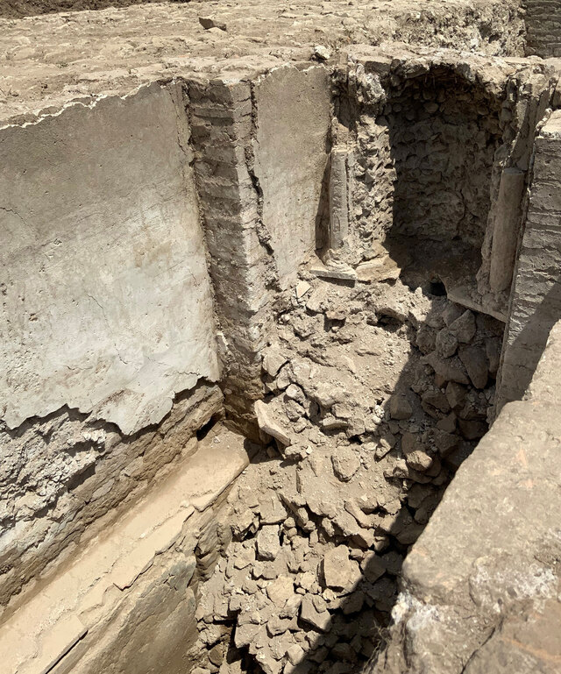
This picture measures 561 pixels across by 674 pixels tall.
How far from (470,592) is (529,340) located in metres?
1.92

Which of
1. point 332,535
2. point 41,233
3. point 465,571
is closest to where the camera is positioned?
point 465,571

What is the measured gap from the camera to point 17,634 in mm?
3422

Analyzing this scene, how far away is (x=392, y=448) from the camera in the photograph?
4.23m

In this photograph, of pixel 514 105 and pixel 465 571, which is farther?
pixel 514 105

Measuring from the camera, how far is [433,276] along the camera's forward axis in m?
4.48

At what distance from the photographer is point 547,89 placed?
10.6ft

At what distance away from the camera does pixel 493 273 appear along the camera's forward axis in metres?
3.79

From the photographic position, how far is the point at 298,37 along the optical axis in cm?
433

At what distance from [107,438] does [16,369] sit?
912 mm

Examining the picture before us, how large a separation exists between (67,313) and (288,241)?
181 centimetres

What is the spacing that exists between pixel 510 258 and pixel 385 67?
1.62m

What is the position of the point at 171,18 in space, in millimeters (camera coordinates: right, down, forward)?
(-1002, -2922, 5121)

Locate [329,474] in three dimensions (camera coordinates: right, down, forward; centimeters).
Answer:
(38, 107, 433)

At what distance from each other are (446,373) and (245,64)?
2.56m

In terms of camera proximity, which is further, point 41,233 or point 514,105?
point 514,105

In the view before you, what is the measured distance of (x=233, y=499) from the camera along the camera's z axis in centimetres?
455

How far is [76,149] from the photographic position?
3.03 meters

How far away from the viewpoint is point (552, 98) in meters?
3.12

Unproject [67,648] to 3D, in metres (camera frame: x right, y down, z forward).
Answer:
(-1.32, 1.92, 3.44)

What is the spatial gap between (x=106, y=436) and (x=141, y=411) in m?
0.31

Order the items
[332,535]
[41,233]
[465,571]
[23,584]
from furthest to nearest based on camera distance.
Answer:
[332,535] → [23,584] → [41,233] → [465,571]
